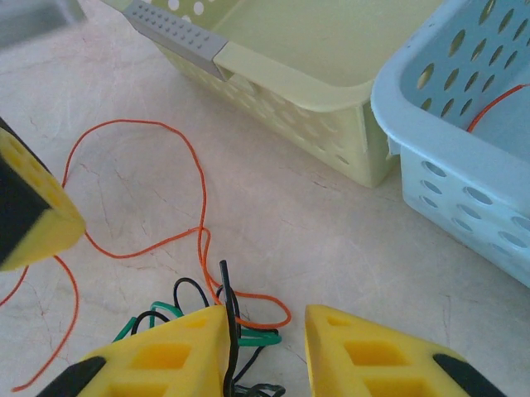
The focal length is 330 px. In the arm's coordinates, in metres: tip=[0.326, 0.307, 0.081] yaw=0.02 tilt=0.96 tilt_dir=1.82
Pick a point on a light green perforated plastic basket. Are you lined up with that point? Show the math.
Light green perforated plastic basket: pixel (296, 62)
Spot straight below the gripper: (312, 337)
Offset right in the picture ≈ 0.005 m (measured parallel to the ground, though from here the point appears left of the landing spot)
Offset up in the picture ≈ 0.172 m
Picture right, in the arm's axes = (cos(yaw), sin(yaw)) = (cos(0.02), sin(0.02)) = (1.000, 0.020)
Picture up, in the arm's axes = (-sin(yaw), cos(yaw)) = (-0.020, 1.000)
Move = offset right * picture right + offset up * picture up = 0.005 * (1.000, 0.020) + 0.172 * (-0.020, 1.000) = (0.002, 0.172) m
New position = tip + move = (0.326, 0.307) + (0.002, 0.172) = (0.328, 0.479) m
Distance to move = sqrt(0.002^2 + 0.172^2) = 0.172 m
Lined up (within 0.02 m)? 0.172 >= 0.02, so no
